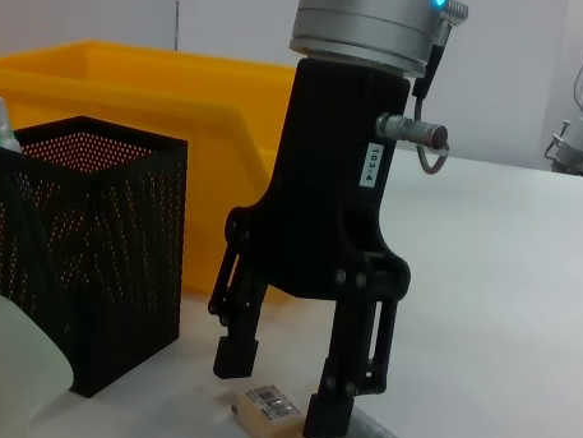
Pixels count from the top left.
So is the spot at (x=5, y=390) further from the camera than 20cm, would you say?
Yes.

Give me the depth of the spot at (x=522, y=300). I need it in centimeters. No need to be exact. Leave out the unit.
49

Range to the spot at (x=471, y=10), in centimeters? No need to be exact. Leave out the unit.
78

Which object lies further away from the lens, the spot at (x=555, y=277) or the spot at (x=211, y=45)?
spot at (x=211, y=45)

Which is nearest the camera out of the spot at (x=157, y=354) and the spot at (x=295, y=256)?
spot at (x=295, y=256)

How far would I have to move to get from the spot at (x=211, y=45) to the spot at (x=555, y=277) in a straight line, in centimeters? No need to be exact. Leave out the unit.
48

Find the real distance, not the image one, between the spot at (x=295, y=256) and the spot at (x=157, y=354). I need it in centimeters. No need to be exact. Leave out the unit.
14

